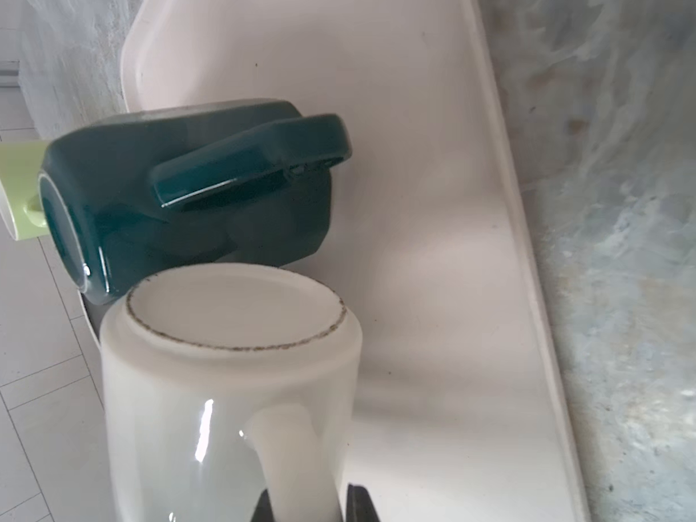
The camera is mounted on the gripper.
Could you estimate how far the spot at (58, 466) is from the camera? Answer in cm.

60.3

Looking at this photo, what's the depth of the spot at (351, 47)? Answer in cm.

17.3

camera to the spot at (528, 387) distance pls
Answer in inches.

6.3

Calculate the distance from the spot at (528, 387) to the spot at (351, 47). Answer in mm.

154

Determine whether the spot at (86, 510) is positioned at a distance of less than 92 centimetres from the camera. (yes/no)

Yes.

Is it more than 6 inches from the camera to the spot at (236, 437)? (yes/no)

No.

